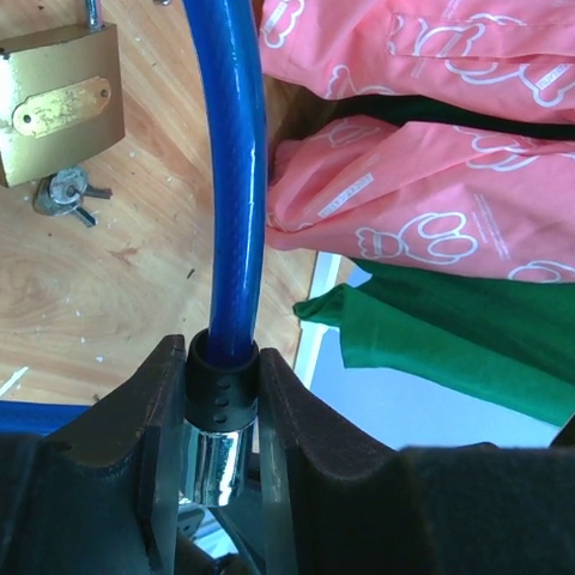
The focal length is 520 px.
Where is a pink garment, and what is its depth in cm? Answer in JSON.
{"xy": [446, 198], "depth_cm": 27.1}
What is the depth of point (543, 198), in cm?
24.7
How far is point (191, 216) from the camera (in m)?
0.35
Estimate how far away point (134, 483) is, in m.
0.07
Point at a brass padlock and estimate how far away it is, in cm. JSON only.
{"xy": [44, 74], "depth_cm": 19.3}
